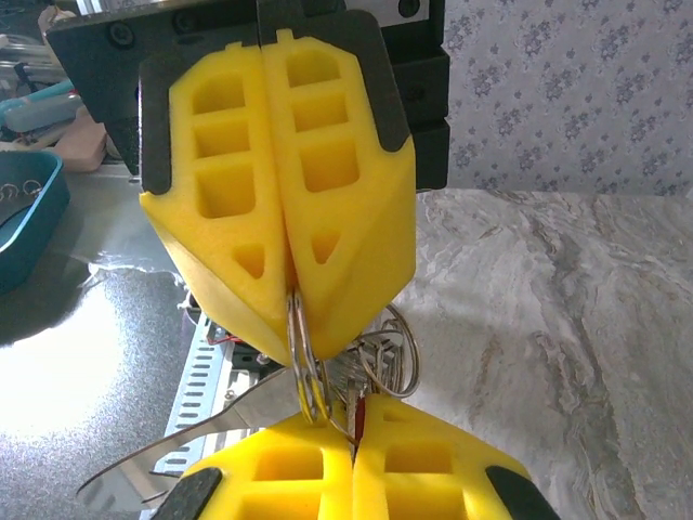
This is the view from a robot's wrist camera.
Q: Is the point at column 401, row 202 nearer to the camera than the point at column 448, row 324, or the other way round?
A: The point at column 401, row 202
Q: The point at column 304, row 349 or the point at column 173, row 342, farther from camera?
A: The point at column 173, row 342
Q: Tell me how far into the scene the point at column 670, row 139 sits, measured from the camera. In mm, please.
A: Around 721 mm
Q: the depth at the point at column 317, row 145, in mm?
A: Around 77 mm
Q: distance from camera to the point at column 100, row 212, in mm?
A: Around 622 mm
